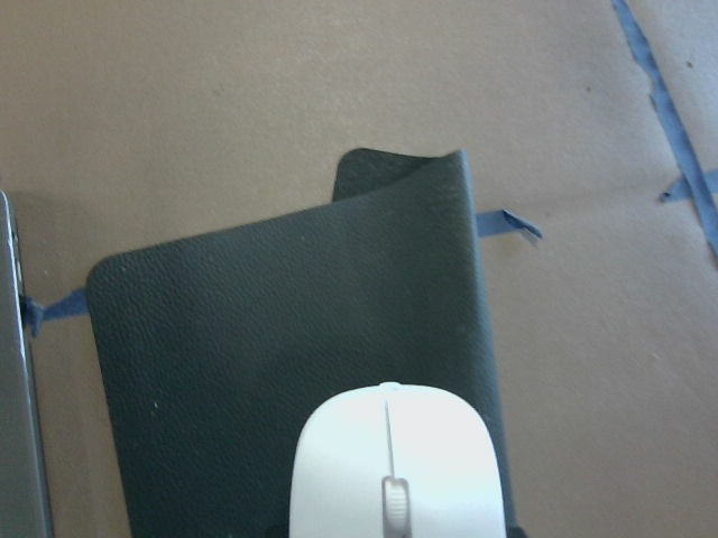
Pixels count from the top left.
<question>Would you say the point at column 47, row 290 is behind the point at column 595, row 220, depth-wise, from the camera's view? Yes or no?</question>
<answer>No</answer>
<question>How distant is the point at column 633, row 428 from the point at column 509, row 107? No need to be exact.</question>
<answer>About 0.14 meters</answer>
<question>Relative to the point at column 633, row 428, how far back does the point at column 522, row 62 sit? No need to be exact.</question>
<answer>About 0.04 meters</answer>
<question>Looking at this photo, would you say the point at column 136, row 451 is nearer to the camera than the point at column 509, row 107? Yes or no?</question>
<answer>Yes</answer>
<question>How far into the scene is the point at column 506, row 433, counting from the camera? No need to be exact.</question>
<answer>About 0.19 meters</answer>
